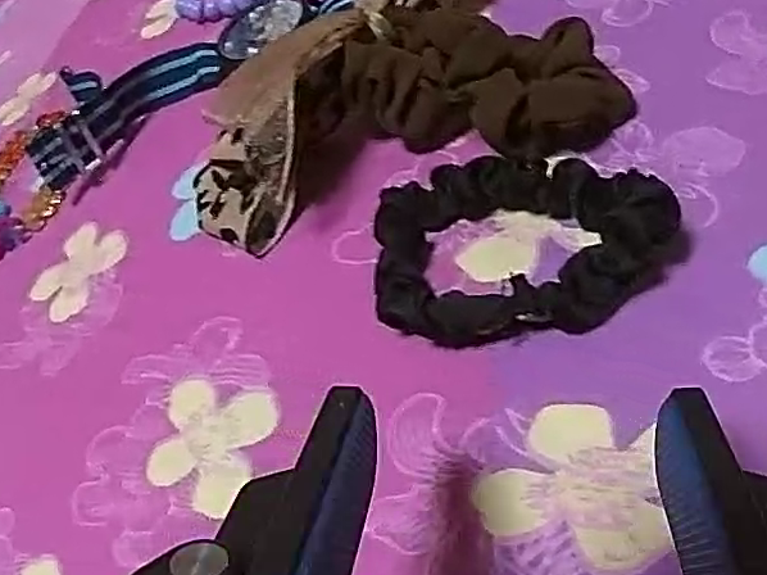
To drag a selection box from the center of the black scrunchie located at column 635, row 211 to the center of the brown scrunchie located at column 443, row 72 in top-origin pixel coordinates, would the y displacement be positive or negative?
negative

Of the two ends of the x-interval covering the black scrunchie located at column 635, row 211 and the brown scrunchie located at column 443, row 72, which, left or right, is set by the black scrunchie located at column 635, row 211?
right

If one person said the black scrunchie located at column 635, row 211 is left of the brown scrunchie located at column 443, row 72 and another said the brown scrunchie located at column 443, row 72 is left of the black scrunchie located at column 635, row 211, which claim would be wrong, the first claim or the second claim?
the first claim

If objects in the photo were listed from top to bottom, which of the black scrunchie located at column 635, row 211 or the brown scrunchie located at column 443, row 72 would come later?
the black scrunchie

